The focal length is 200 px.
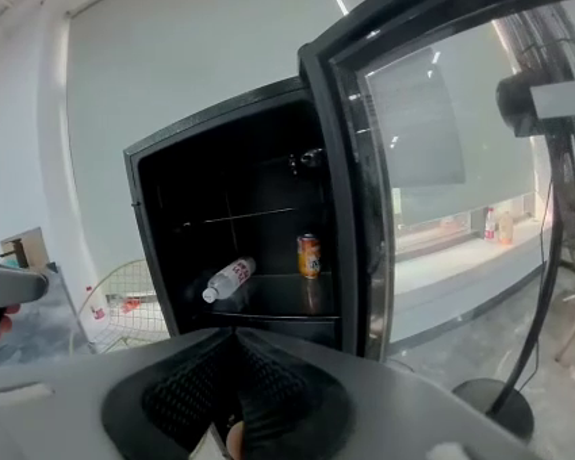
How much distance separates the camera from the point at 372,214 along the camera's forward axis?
19.7 centimetres

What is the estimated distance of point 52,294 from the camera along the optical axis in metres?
0.55

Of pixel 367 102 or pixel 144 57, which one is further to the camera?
pixel 144 57

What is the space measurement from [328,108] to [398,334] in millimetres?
250

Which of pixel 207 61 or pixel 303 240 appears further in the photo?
pixel 207 61

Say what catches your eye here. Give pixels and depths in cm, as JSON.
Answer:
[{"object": "red label", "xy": [240, 269], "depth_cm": 54.8}, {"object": "upright orange can", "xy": [307, 256], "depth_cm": 54.0}]

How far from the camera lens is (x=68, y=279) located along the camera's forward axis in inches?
26.21

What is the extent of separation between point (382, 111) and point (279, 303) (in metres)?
0.39

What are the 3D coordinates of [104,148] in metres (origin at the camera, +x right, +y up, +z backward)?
(-0.956, 0.460, -0.772)

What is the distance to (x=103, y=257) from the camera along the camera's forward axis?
867 millimetres

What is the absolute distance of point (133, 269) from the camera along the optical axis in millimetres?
916

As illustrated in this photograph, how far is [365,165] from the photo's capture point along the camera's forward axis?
0.621ft

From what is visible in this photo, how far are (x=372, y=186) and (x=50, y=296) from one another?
4.255 ft

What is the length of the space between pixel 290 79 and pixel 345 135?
0.13 meters

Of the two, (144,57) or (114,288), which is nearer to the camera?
(144,57)

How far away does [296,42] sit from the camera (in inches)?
31.88

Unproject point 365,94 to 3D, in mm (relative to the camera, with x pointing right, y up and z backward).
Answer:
(79, 124, -174)

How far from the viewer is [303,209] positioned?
0.58 m
